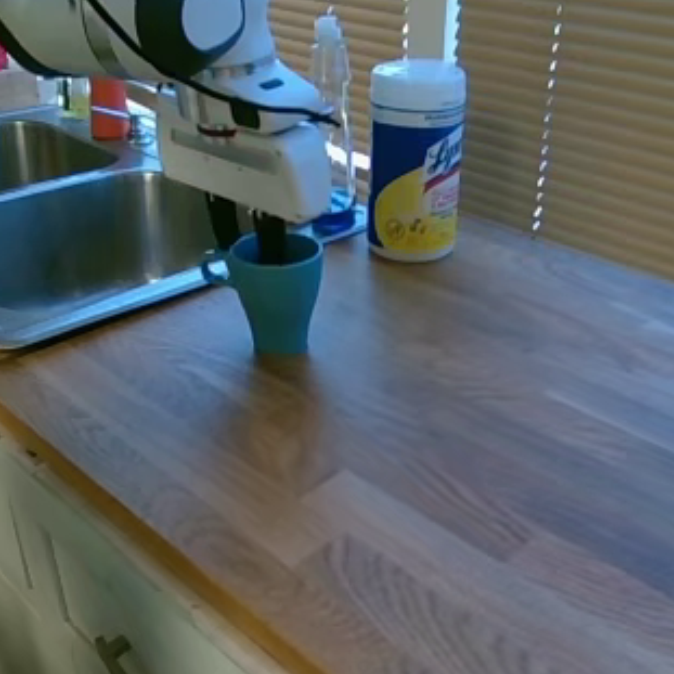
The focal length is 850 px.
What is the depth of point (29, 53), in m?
0.627
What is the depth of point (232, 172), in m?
0.741
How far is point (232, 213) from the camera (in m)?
0.805
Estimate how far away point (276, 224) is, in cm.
75.2
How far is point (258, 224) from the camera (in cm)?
76.1
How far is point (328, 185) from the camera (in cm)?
70.7
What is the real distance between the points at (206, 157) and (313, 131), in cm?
11.9
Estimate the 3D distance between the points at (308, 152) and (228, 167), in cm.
9.4
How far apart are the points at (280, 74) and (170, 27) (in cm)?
14.0
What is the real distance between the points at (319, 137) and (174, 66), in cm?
14.1
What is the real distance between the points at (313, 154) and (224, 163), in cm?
9.9
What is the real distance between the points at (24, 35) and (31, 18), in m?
0.017
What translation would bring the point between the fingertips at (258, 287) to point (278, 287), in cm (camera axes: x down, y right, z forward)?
0.3, 2.1, -2.8
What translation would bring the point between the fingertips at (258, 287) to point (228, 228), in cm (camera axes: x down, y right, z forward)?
-5.3, -2.6, -2.2
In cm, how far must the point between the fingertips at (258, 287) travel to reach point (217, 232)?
6.5
